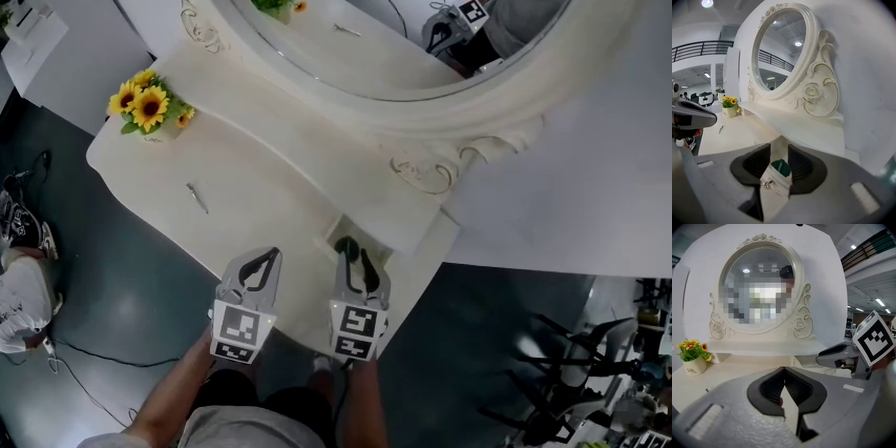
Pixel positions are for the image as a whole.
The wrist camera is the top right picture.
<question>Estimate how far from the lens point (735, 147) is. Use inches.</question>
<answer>Approx. 7.5 in</answer>
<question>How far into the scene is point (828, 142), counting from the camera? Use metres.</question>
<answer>Approx. 0.130 m</answer>
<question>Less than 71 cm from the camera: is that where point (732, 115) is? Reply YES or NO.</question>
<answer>YES</answer>
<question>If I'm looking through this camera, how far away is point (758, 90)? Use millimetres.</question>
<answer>Approx. 426 mm</answer>
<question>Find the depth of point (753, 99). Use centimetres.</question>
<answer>Approx. 53.1 cm</answer>
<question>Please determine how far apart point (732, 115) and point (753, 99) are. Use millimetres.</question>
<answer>Approx. 218 mm</answer>
